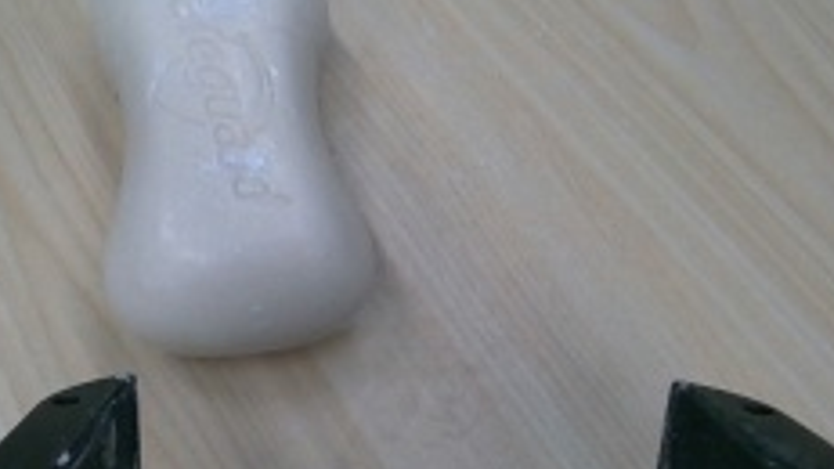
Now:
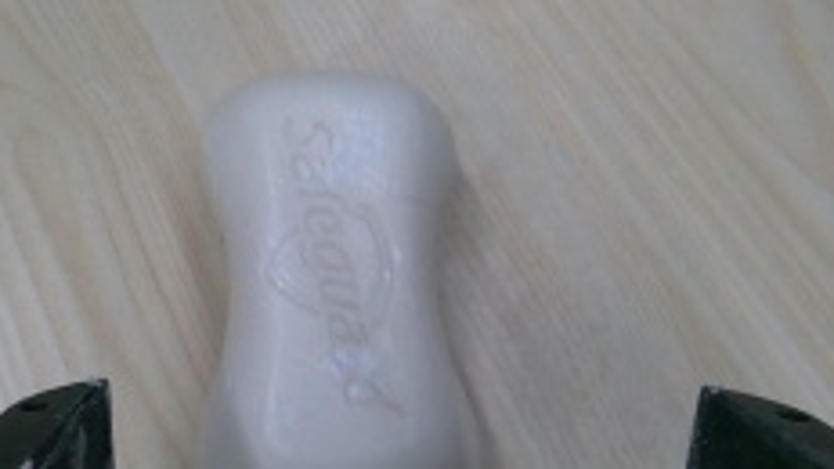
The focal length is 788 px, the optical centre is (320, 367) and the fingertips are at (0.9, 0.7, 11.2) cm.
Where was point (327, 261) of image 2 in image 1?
[210, 82]
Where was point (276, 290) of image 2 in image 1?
[164, 109]
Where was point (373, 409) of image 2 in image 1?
[262, 200]
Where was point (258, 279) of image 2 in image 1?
[146, 103]
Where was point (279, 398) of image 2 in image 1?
[173, 197]
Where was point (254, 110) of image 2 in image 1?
out of view
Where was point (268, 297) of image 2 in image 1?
[158, 116]
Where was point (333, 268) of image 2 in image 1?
[217, 87]
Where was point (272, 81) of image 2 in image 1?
out of view
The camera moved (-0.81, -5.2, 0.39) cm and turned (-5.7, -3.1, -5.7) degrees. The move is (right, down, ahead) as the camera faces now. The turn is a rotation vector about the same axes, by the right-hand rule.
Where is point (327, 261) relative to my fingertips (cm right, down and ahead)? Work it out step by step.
Same point in image 1: (210, 82)
Lens distortion: small
Corrected for the turn = (210, 82) rotated by (5.7, 3.1, 5.7) degrees = (283, -16)
Parallax in y = -16 - 261 = -277 px
Pixels from centre = -16 - 367 = -383 px
Depth = (focal length * move down - pixels from centre * move ahead) / parallax = (788 * (-5.2) - (-383) * 0.39) / (-277) = (-4097.6 - (-149.37)) / (-277) = -3948.23 / (-277) = 14.3 cm
Right of the camera = (x - centre x) * depth / focal length = (327 - 320) * 14.3 / 788 = 0.1 cm
Down from the camera = (y - centre y) * depth / focal length = (261 - 367) * 14.3 / 788 = -1.9 cm
Offset = (right, down, depth) - fingertips = (0.1, -1.9, 14.3) - (0.9, 0.7, 11.2) = (-0.8, -2.6, 3.1) cm
Between the fingers? no
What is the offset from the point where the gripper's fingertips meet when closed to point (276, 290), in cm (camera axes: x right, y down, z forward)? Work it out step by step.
Same point in image 1: (164, 109)
Lens distortion: small
Corrected for the turn = (164, 109) rotated by (5.7, 3.1, 5.7) degrees = (234, 9)
Parallax in y = 9 - 290 = -281 px
Pixels from centre = 9 - 367 = -358 px
Depth = (focal length * move down - pixels from centre * move ahead) / parallax = (788 * (-5.2) - (-358) * 0.39) / (-281) = (-4097.6 - (-139.62)) / (-281) = -3957.98 / (-281) = 14.1 cm
Right of the camera = (x - centre x) * depth / focal length = (276 - 320) * 14.1 / 788 = -0.8 cm
Down from the camera = (y - centre y) * depth / focal length = (290 - 367) * 14.1 / 788 = -1.4 cm
Offset = (right, down, depth) - fingertips = (-0.8, -1.4, 14.1) - (0.9, 0.7, 11.2) = (-1.7, -2.1, 2.9) cm
Between the fingers? no
